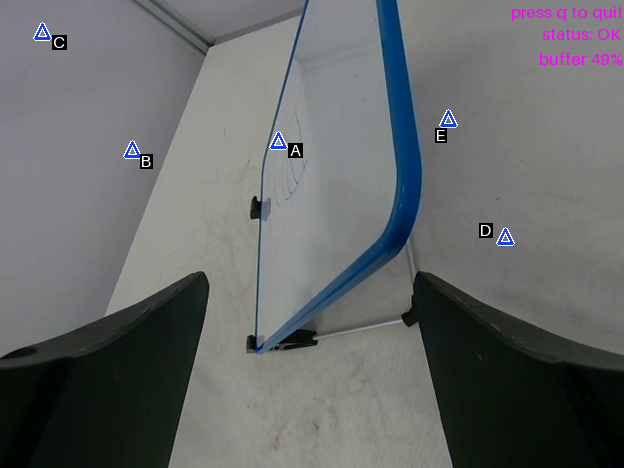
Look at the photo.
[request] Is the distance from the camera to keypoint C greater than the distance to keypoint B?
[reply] no
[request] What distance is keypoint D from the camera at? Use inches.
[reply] 10.6 inches
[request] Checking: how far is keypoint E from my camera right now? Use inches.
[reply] 13.0 inches
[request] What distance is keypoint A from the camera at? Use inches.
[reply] 12.8 inches
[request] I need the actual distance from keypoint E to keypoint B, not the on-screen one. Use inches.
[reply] 23.3 inches
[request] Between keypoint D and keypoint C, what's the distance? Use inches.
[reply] 28.1 inches
